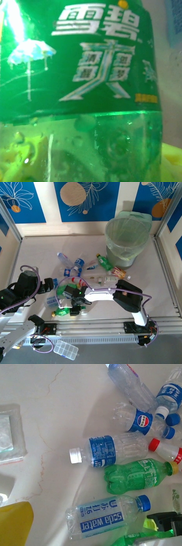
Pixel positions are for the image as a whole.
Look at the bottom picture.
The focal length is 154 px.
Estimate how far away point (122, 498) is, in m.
0.292
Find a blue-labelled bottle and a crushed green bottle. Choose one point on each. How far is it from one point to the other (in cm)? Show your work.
Blue-labelled bottle: pixel (106, 451), depth ≈ 29.8 cm
Crushed green bottle: pixel (134, 475), depth ≈ 29.8 cm
Gap in the image plane ≈ 7.1 cm
Depth gap = 29.8 - 29.8 = 0.0 cm
Straight-line distance = √(gap in the image plane² + depth gap²) = √(7.1² + 0.0²) = 7.1 cm
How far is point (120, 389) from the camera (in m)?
0.399
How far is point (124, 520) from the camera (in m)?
0.273
